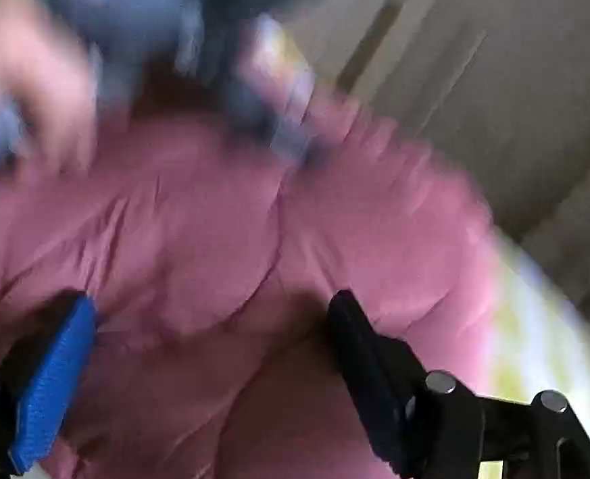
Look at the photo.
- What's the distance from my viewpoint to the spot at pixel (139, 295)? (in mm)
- Around 107 millimeters
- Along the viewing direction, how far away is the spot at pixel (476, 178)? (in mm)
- Around 1281 millimeters
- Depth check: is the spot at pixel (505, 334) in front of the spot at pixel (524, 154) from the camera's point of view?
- Yes
